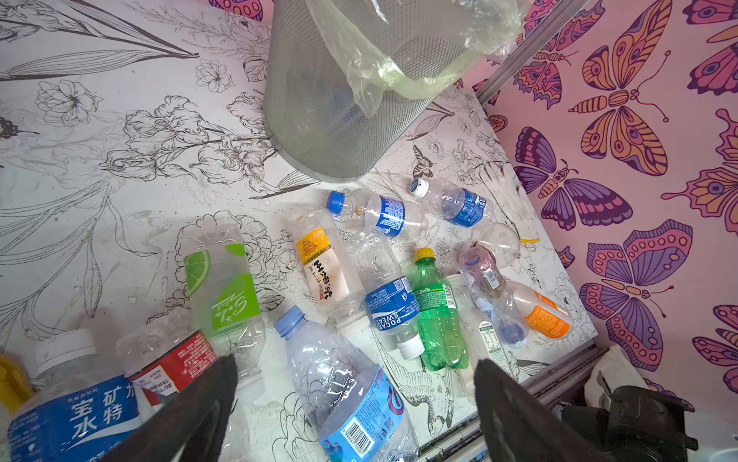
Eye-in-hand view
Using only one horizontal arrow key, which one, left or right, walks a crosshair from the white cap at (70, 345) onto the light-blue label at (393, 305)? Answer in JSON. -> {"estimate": "right"}
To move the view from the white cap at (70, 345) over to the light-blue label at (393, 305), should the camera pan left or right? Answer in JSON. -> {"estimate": "right"}
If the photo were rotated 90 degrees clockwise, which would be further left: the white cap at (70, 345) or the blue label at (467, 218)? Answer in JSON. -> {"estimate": "the white cap"}
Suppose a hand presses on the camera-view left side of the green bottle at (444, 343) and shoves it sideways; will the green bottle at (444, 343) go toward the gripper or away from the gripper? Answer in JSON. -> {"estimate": "away from the gripper"}
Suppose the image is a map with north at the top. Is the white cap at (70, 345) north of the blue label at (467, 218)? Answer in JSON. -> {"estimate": "no"}
